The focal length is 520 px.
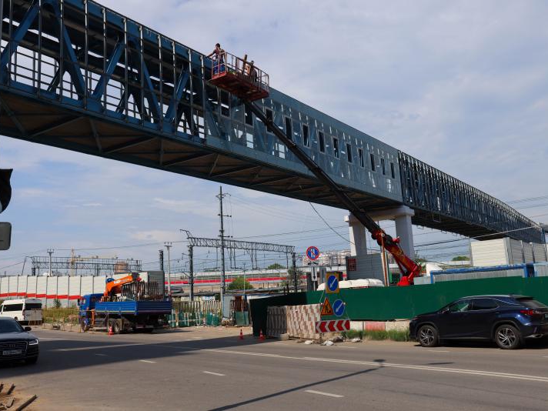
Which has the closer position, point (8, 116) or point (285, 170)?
point (8, 116)

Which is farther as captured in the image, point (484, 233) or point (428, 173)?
point (484, 233)

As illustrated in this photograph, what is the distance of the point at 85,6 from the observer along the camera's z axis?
19.2 meters

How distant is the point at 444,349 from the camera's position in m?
16.1

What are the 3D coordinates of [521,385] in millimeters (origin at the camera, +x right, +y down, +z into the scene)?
(4256, 3103, 8945)

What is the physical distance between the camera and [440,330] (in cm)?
1675

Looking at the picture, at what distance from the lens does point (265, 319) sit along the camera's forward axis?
982 inches

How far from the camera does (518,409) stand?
723 centimetres

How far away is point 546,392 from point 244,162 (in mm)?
19000

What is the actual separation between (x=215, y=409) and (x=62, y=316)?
50.4 metres

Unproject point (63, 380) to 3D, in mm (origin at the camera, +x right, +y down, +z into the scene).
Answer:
(-4786, 3981, 11829)

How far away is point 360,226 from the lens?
44.8 meters

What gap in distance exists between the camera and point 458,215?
54.0 metres

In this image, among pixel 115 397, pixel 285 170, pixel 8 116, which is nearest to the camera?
pixel 115 397

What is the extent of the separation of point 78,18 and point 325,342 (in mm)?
15461

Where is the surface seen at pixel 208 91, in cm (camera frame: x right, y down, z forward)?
(-315, -549, 2517)

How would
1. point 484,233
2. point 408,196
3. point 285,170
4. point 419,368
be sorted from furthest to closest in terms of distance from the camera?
point 484,233
point 408,196
point 285,170
point 419,368

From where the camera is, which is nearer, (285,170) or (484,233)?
(285,170)

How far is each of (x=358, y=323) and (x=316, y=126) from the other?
13842 mm

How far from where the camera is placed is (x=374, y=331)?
2148 cm

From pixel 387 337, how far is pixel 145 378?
11.7 metres

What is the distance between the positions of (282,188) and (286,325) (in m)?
11.8

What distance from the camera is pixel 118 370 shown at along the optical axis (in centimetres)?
1334
